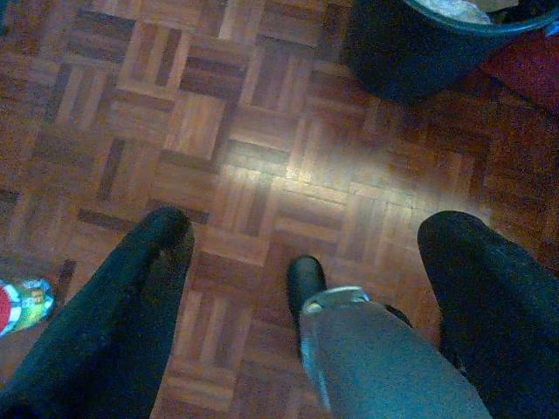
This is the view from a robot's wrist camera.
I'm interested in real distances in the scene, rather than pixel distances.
the spot at pixel column 231, row 345 to the spot at pixel column 342, row 256 straight line: 26.0 cm.
the spot at pixel column 293, row 266 camera depth: 63.6 cm.
the spot at pixel column 161, row 25 depth value: 71.0 cm.
the spot at pixel column 531, row 111 z distance from camera: 69.5 cm.
Euclidean the spot at pixel column 401, row 236–the spot at pixel column 293, row 266: 20.9 cm.
sensor-to-spot at pixel column 53, row 273 distance: 65.0 cm.
the spot at pixel column 401, row 236 z-depth: 65.8 cm.
